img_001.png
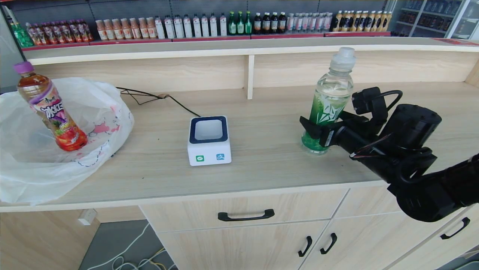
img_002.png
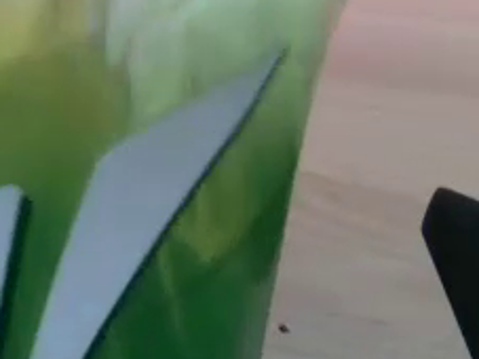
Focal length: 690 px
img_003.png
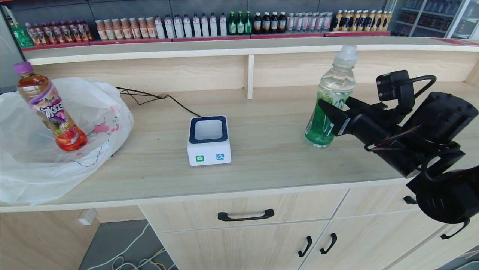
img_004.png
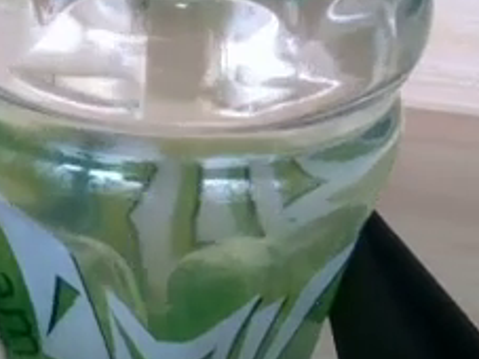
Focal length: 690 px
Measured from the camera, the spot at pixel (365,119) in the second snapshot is 30.8 cm away.
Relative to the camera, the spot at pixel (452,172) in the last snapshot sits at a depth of 41.1 cm.
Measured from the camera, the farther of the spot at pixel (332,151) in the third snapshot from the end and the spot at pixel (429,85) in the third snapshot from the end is the spot at pixel (429,85) in the third snapshot from the end.
